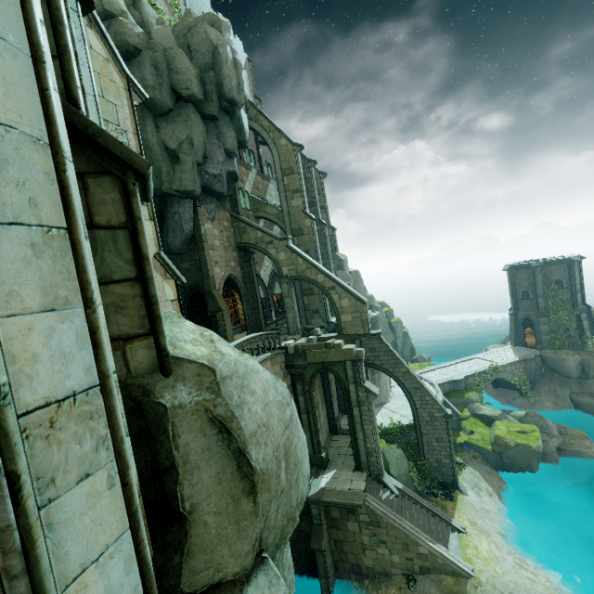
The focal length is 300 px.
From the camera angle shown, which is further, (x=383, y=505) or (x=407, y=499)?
(x=407, y=499)

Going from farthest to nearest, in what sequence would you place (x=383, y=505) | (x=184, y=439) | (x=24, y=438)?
(x=383, y=505)
(x=184, y=439)
(x=24, y=438)

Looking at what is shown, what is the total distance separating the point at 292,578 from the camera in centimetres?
400

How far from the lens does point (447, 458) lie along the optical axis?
2027 cm

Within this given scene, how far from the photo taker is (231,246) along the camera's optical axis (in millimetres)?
23266

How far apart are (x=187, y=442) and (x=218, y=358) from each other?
0.76 metres

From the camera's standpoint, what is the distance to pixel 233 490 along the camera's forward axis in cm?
260

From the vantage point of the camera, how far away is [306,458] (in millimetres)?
3793

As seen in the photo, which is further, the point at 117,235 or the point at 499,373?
the point at 499,373

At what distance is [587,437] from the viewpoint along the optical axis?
24.8m

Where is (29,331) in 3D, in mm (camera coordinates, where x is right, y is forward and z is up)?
(-1387, 1538, -180)

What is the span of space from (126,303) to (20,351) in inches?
43.2

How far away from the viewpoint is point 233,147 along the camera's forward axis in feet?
68.1

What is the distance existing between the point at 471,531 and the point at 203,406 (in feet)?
73.3

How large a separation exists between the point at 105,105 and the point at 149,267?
897 cm

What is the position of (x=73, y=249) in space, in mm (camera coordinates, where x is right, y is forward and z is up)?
(-1347, 1792, 288)

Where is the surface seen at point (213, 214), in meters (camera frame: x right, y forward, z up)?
(-5.99, 21.17, 5.86)

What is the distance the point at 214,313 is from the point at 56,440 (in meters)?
19.2

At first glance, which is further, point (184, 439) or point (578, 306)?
point (578, 306)

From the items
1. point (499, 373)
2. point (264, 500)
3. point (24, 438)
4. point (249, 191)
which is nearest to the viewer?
point (24, 438)

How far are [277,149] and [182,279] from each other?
796 inches

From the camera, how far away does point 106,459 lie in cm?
182

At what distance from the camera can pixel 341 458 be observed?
65.0 feet
